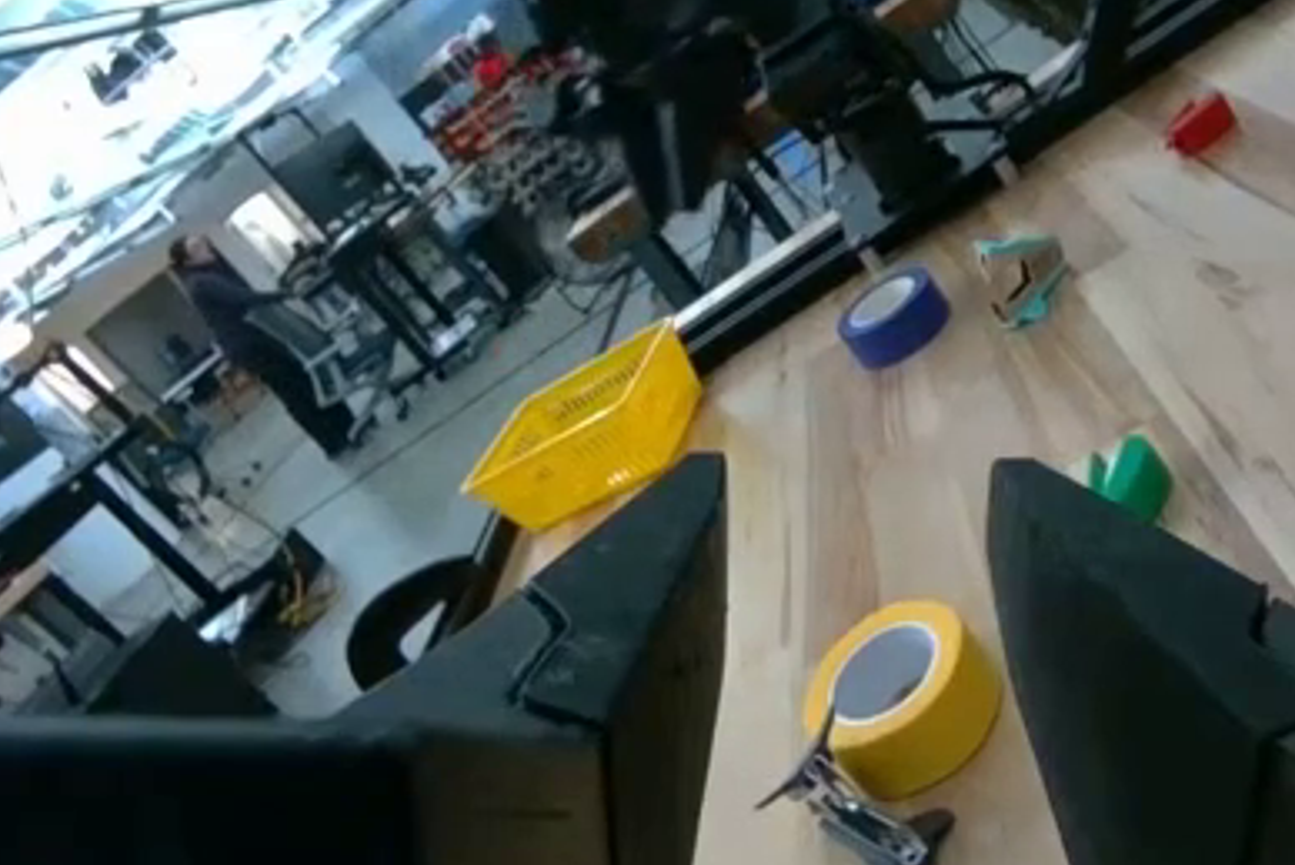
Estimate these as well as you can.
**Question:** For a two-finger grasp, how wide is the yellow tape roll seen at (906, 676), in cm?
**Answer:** 5.6

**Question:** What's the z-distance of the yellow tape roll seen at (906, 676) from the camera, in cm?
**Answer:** 35.0

